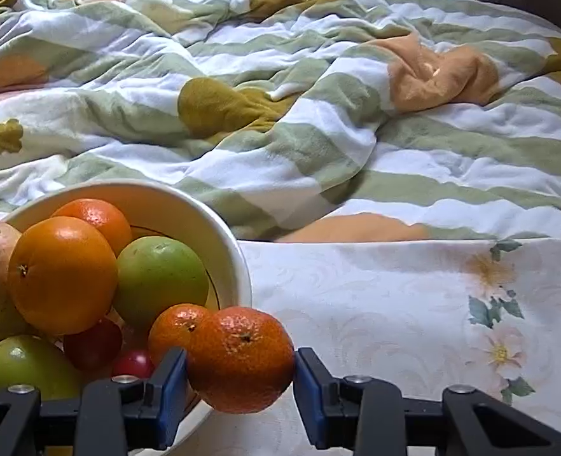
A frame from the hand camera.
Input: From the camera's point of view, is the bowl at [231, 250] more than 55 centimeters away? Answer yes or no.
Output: no
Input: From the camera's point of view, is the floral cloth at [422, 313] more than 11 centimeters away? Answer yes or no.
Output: yes
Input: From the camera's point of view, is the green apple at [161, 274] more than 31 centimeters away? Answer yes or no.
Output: no
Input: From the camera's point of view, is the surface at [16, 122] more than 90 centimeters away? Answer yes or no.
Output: no
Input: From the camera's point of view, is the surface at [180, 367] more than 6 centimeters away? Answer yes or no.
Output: yes
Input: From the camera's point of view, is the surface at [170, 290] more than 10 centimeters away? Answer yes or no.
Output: yes
